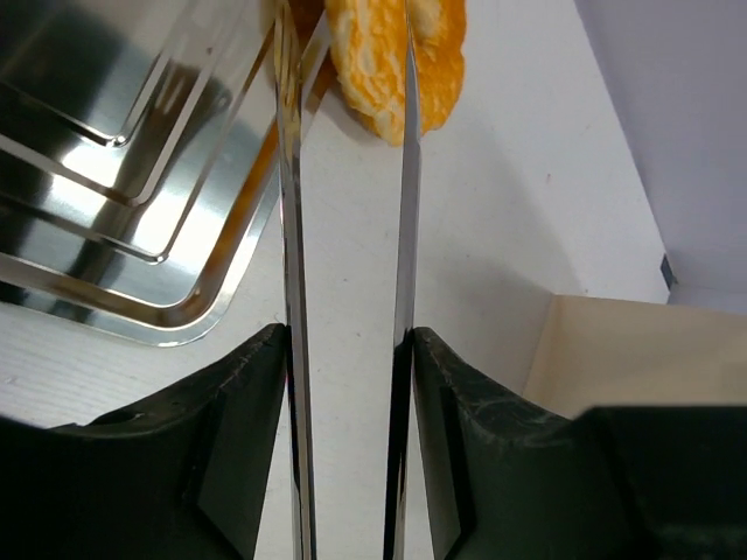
In this image, is the silver tray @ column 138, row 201 less than 88 mm from the tips of the fingers?
(A) Yes
(B) No
B
